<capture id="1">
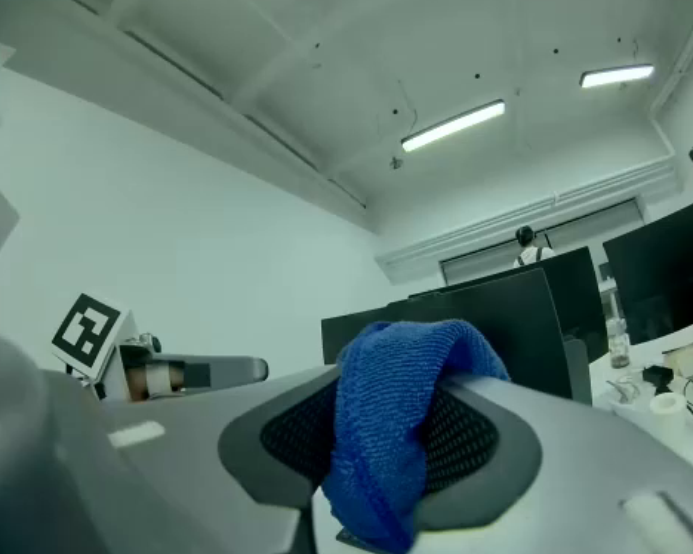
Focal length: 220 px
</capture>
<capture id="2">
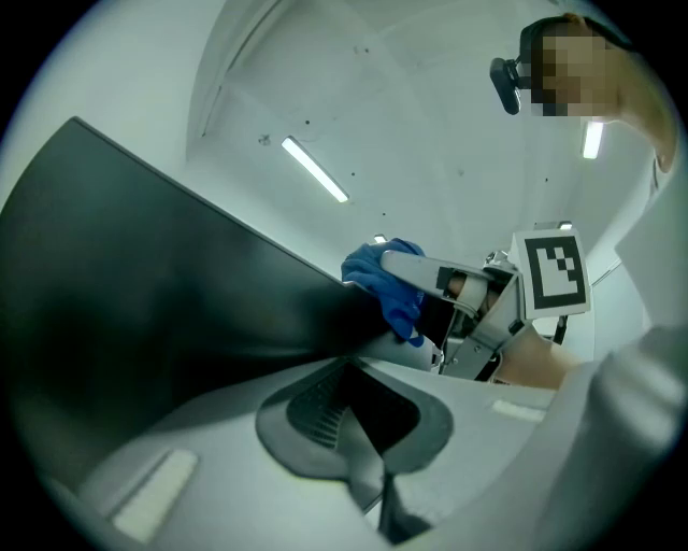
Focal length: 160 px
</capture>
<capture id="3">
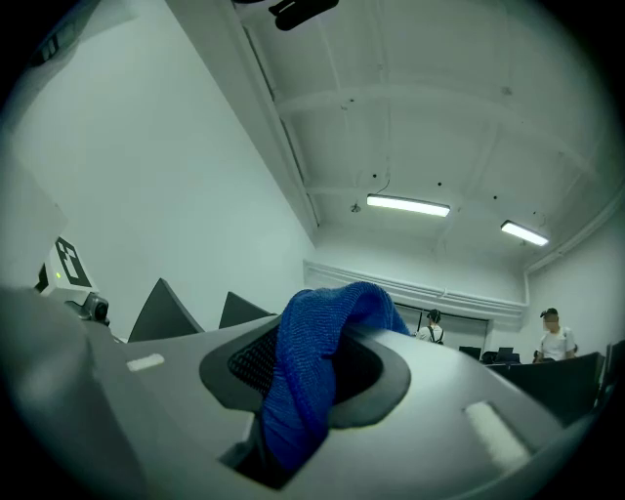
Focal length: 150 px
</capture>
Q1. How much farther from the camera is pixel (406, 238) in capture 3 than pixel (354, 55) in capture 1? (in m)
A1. 1.32 m

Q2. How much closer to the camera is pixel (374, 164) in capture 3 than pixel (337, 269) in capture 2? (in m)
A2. 1.97 m

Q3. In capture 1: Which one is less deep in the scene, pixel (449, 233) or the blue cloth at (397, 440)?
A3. the blue cloth at (397, 440)

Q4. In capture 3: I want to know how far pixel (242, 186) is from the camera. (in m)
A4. 1.43 m

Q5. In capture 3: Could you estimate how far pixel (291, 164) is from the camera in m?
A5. 2.33 m

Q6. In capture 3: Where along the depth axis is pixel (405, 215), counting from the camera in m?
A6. 2.55 m

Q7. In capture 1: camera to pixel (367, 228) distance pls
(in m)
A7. 3.67 m

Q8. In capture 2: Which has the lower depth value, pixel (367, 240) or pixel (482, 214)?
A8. pixel (482, 214)

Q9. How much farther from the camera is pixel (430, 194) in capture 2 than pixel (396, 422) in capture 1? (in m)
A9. 2.25 m

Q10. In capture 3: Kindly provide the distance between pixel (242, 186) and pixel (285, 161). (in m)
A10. 1.23 m

